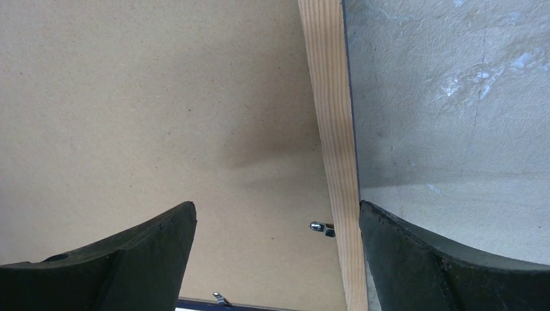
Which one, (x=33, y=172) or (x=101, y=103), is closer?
(x=101, y=103)

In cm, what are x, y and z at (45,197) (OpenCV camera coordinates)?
(-20.4, 3.3, 24.1)

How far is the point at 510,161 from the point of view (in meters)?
0.133

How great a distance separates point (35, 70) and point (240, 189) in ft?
0.466

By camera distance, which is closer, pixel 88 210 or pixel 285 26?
pixel 285 26

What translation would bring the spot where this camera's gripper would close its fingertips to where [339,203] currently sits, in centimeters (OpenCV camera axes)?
(3.4, -0.2, 0.4)

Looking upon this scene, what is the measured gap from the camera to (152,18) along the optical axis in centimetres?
13.2

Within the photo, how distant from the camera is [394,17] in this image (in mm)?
111

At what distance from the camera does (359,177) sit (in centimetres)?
15.8

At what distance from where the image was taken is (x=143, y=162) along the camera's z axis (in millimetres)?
187

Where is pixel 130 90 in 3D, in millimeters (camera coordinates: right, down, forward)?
(-85, -39, 159)

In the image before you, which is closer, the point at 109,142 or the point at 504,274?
the point at 504,274

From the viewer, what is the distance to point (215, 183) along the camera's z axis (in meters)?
0.182

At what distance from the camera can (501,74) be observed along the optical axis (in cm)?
11.4

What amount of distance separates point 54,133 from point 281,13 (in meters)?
0.179

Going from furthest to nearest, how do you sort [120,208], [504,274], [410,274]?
[120,208] → [410,274] → [504,274]

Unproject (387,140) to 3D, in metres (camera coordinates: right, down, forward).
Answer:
(0.054, -0.010, 0.141)

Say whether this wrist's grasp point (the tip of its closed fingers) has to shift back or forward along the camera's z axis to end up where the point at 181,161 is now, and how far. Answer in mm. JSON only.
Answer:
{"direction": "forward", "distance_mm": 31}

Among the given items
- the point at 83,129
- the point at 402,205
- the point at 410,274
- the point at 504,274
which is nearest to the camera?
the point at 504,274

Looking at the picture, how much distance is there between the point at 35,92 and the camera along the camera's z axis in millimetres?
176

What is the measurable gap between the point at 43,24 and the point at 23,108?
0.227 feet

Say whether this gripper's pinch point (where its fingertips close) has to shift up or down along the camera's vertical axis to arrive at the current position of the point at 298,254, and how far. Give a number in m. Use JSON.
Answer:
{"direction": "down", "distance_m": 0.041}

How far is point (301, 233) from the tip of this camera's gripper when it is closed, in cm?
4.8

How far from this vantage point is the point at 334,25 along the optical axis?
0.364 feet

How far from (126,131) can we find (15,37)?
76mm

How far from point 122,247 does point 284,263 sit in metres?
0.145

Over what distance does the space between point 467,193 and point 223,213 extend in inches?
5.85
